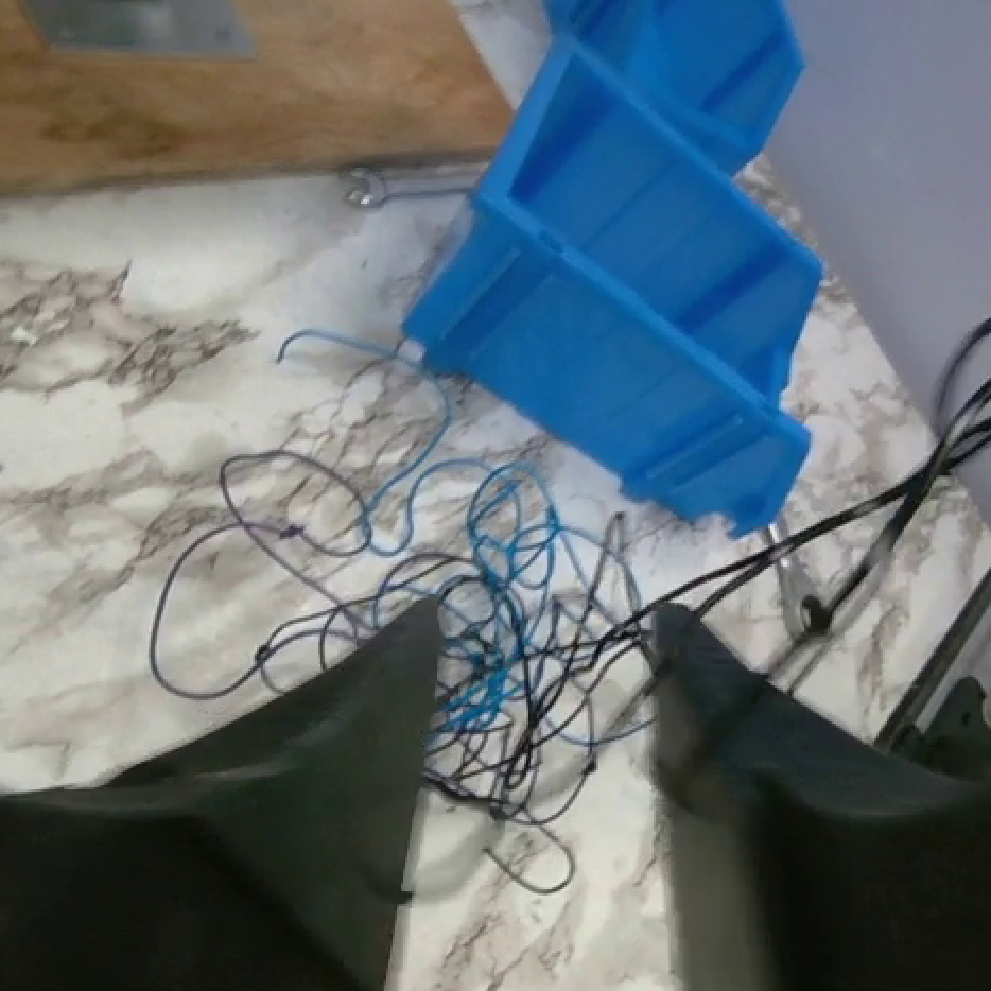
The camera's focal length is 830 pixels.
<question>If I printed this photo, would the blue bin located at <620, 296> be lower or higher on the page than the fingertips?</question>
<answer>higher</answer>
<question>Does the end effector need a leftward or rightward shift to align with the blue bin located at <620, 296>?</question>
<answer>right</answer>
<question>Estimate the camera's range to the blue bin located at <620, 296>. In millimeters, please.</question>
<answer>370 mm</answer>
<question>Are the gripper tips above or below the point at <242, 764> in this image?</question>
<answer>above</answer>
